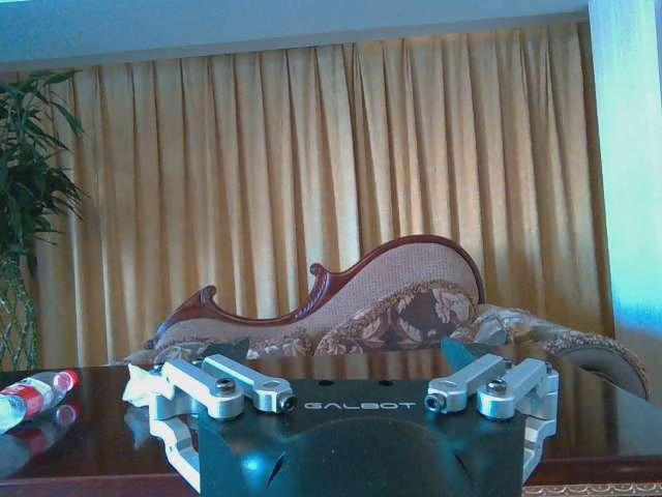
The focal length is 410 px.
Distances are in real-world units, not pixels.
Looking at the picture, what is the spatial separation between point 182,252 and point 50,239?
2.895 feet

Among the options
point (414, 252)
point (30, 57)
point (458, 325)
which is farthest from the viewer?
point (30, 57)

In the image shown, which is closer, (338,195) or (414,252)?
(414,252)

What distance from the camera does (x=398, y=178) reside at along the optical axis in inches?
102.52

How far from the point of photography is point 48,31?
2.128 m

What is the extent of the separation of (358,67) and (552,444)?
2.592 metres

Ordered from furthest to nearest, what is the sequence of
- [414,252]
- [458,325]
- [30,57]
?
[30,57] → [414,252] → [458,325]

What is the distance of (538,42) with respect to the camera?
2.581 metres

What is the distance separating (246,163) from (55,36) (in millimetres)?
1213

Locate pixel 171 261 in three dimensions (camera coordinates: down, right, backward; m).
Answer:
(0.068, -1.011, -2.620)

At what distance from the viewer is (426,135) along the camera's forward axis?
2.603m

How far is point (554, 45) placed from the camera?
101.48 inches

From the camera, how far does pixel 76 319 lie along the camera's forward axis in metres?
2.619

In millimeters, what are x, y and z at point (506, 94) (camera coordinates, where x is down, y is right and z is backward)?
(-1002, 1149, -2579)

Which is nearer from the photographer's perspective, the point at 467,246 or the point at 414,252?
the point at 414,252

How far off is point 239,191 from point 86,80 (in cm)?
127.0

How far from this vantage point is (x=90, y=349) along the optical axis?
2611 millimetres

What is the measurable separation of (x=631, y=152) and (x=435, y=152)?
1031 millimetres

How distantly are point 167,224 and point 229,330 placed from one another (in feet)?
3.300

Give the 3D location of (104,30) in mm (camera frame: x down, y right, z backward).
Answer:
(-1183, -1193, -2151)

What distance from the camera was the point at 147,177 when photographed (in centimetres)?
263.0

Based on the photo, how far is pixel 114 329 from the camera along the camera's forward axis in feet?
8.549

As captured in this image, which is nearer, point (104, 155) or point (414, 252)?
point (414, 252)
